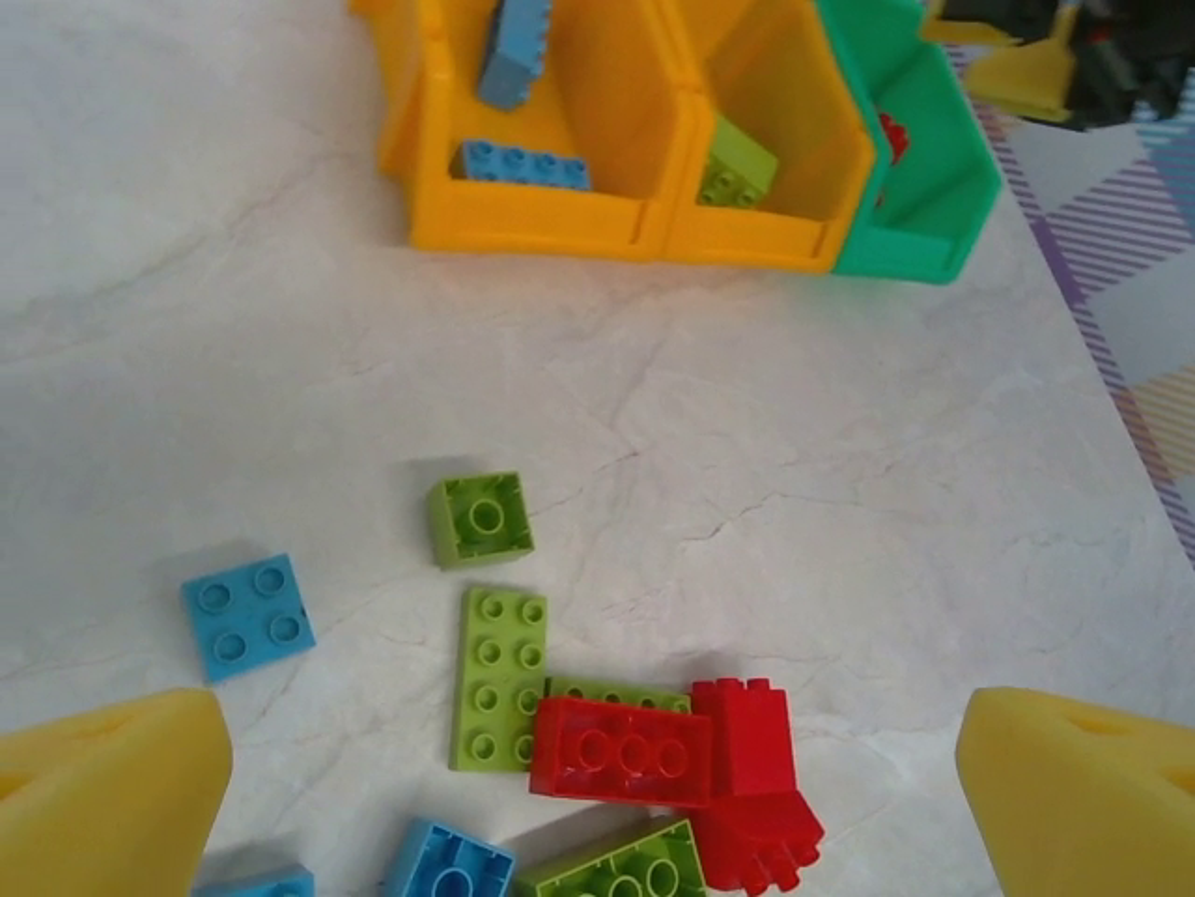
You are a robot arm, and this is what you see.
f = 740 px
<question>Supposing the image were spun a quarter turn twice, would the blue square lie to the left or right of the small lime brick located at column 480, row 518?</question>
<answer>Right.</answer>
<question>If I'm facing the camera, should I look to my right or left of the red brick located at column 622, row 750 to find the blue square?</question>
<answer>Right.</answer>
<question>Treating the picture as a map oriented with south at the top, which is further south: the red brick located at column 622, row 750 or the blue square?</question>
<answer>The blue square.</answer>
